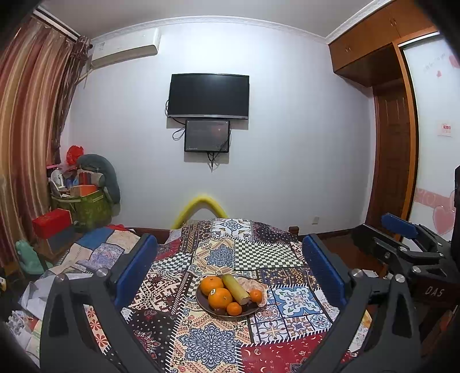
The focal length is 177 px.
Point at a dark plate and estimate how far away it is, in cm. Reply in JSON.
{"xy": [204, 304], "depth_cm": 38.5}
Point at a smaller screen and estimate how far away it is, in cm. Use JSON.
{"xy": [207, 136], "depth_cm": 150.4}
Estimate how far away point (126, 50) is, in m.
1.180
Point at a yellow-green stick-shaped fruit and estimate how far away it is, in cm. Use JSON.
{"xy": [235, 288], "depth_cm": 39.0}
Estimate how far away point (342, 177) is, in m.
1.792
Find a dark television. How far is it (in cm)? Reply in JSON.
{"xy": [208, 96], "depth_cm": 143.8}
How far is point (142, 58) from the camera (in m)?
1.340
